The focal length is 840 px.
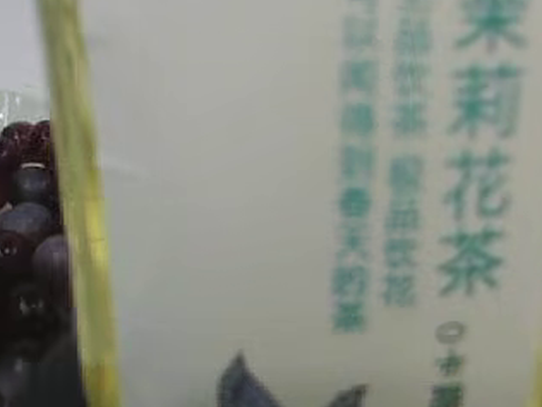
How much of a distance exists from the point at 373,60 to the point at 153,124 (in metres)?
0.02

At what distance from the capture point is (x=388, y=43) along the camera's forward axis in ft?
0.21

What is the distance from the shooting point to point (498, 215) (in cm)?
7.2

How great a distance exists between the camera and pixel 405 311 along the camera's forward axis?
0.07 meters

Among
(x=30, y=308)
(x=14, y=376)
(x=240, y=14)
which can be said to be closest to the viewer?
(x=240, y=14)

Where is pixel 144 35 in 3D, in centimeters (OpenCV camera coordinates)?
(-1.0, -1.3, 6.6)

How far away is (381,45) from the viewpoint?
0.07m

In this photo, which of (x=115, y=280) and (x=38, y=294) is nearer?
(x=115, y=280)

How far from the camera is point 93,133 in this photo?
0.234 feet

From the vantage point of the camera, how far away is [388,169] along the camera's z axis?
68 millimetres

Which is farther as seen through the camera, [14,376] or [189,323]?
[14,376]

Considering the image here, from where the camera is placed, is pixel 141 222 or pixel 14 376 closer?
pixel 141 222

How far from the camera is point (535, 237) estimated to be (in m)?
0.07

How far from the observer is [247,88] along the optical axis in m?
0.07

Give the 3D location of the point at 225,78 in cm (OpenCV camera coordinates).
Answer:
(-0.4, -1.0, 6.6)

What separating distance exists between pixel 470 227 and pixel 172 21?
0.03 metres

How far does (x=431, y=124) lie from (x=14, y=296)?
23.9 centimetres

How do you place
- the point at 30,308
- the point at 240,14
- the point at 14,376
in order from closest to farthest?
the point at 240,14, the point at 14,376, the point at 30,308

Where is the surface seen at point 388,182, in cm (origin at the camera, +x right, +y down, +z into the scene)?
(1.0, -0.2, 6.9)

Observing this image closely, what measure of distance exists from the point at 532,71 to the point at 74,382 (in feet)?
0.20

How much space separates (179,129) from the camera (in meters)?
0.07

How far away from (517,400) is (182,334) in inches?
1.29
